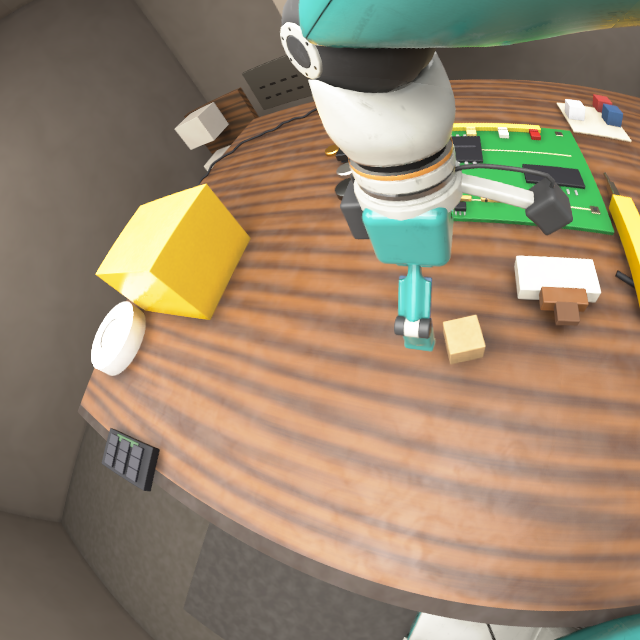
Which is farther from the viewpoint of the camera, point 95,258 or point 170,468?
point 95,258

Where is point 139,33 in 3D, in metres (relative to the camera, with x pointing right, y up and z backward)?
(-1.628, 2.585, -1.597)

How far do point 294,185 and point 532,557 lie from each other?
34.42 inches

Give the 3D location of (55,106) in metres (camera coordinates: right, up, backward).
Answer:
(-1.912, 1.543, -1.271)

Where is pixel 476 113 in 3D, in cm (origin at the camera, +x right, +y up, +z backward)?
(43.0, 56.7, -64.6)

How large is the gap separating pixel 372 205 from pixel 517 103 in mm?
895

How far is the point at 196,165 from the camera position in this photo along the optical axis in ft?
8.562

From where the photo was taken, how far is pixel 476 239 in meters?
0.469

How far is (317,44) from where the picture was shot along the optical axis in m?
0.084

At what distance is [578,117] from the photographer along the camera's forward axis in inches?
19.01

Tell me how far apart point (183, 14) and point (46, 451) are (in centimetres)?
375.7

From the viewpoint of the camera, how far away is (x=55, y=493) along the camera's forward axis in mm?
1536

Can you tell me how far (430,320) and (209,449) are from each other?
430mm

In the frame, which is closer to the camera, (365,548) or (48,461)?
(365,548)

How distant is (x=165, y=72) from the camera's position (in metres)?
1.998

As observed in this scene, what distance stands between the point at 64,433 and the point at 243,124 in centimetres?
262.3

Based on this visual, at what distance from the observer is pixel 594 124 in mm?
465

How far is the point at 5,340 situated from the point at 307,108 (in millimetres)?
2262

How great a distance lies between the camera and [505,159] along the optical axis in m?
0.517

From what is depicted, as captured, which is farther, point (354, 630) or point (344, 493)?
point (354, 630)

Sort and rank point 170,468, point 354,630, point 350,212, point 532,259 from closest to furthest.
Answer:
1. point 350,212
2. point 532,259
3. point 170,468
4. point 354,630

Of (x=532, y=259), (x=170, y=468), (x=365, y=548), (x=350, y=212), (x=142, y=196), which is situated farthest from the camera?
(x=142, y=196)

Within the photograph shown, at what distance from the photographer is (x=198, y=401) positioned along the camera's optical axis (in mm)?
529
